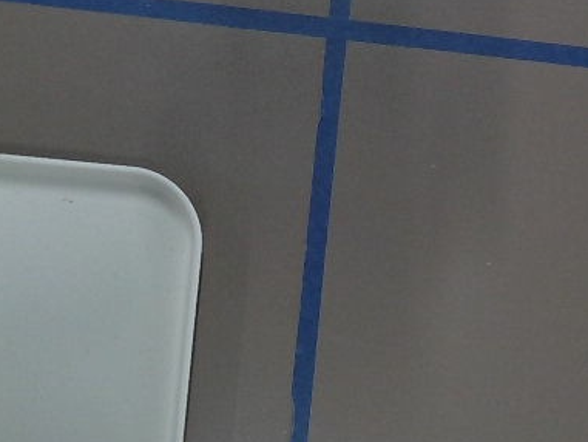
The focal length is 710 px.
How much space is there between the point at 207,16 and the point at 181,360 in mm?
167

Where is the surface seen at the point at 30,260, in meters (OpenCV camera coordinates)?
(-0.125, 0.019, 0.339)

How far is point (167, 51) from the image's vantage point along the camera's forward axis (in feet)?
1.150

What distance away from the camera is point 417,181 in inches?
13.84

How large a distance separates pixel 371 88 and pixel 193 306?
0.137 m

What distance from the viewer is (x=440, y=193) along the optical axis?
1.154 ft

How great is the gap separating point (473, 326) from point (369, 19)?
160 millimetres

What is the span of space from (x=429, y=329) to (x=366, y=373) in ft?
0.124

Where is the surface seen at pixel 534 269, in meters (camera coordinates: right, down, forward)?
(0.120, 0.024, 0.351)

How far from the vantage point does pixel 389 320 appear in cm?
34.7

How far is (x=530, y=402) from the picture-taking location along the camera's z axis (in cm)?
34.7

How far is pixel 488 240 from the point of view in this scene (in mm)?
351

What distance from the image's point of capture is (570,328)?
0.350 meters

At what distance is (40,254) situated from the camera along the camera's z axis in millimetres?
340

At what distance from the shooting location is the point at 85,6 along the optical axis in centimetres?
35.1

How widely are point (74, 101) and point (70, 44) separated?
1.09 inches

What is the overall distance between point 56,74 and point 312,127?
126 millimetres

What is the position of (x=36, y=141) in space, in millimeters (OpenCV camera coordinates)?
(-123, -38, 345)
